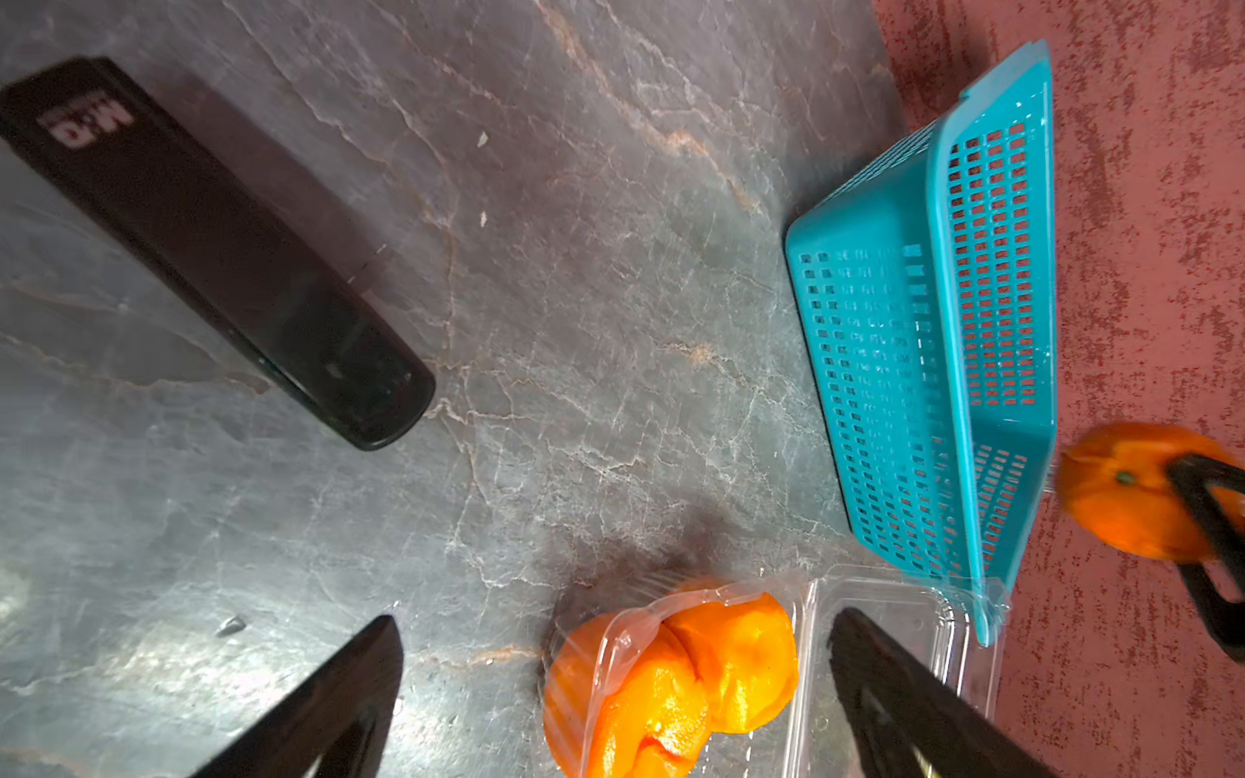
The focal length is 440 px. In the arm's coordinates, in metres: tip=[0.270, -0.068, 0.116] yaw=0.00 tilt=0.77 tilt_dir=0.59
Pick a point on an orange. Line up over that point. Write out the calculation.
Orange: pixel (736, 641)
Where the gripper would land: (453, 503)
Error right in the image ~ 0.116 m
Error up in the image ~ -0.073 m
Image right, in the arm's axes = (cos(yaw), sin(yaw)) = (cos(0.00), sin(0.00)) = (1.000, 0.000)
Image up, in the arm's axes = (-sin(yaw), cos(yaw)) = (0.000, 1.000)
Move = error right * image right + error up * image up = 0.116 * (1.000, 0.000) + (-0.073) * (0.000, 1.000) = (0.116, -0.073) m
Target = tip + move = (0.270, -0.068) + (0.116, -0.073) = (0.386, -0.141) m
Distance to move = sqrt(0.116**2 + (-0.073)**2) = 0.137 m
Lined up to begin with (within 0.02 m)? 0.137 >= 0.02, so no
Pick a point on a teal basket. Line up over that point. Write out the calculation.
Teal basket: pixel (923, 252)
Where the gripper would land: (453, 503)
Error right in the image ~ 0.212 m
Error up in the image ~ 0.107 m
Image right, in the arm's axes = (cos(yaw), sin(yaw)) = (cos(0.00), sin(0.00)) = (1.000, 0.000)
Image up, in the arm's axes = (-sin(yaw), cos(yaw)) = (0.000, 1.000)
Move = error right * image right + error up * image up = 0.212 * (1.000, 0.000) + 0.107 * (0.000, 1.000) = (0.212, 0.107) m
Target = tip + move = (0.270, -0.068) + (0.212, 0.107) = (0.482, 0.039) m
Distance to move = sqrt(0.212**2 + 0.107**2) = 0.237 m
Lined up to begin with (within 0.02 m)? 0.237 >= 0.02, so no
